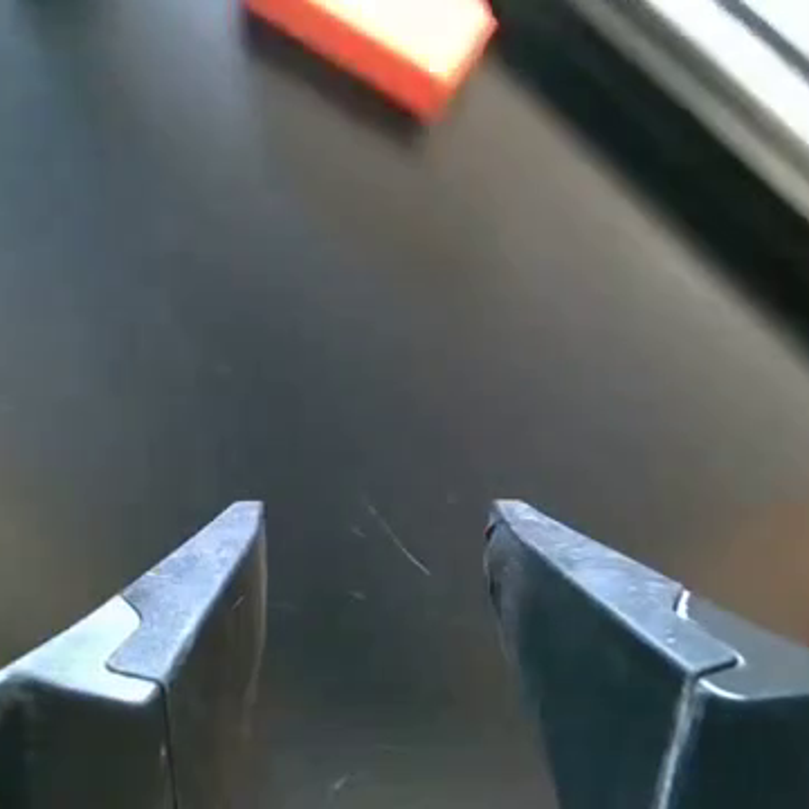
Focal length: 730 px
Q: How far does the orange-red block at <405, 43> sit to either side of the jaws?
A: right 1.1 cm
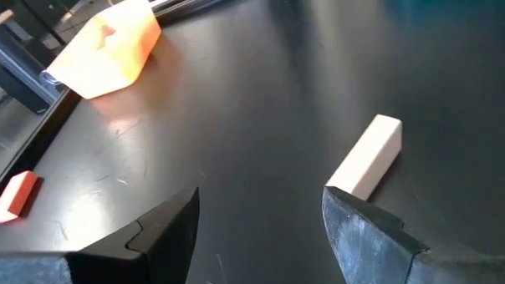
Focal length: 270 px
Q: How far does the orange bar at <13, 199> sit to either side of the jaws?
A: left 27.7 cm
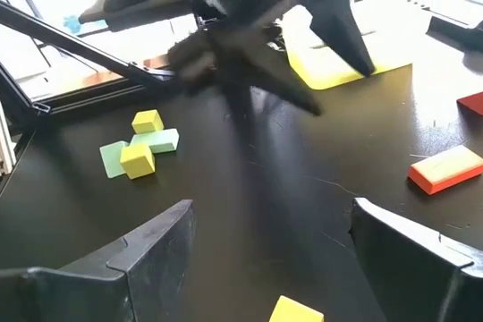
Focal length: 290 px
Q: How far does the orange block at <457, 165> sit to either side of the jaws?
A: right 18.6 cm
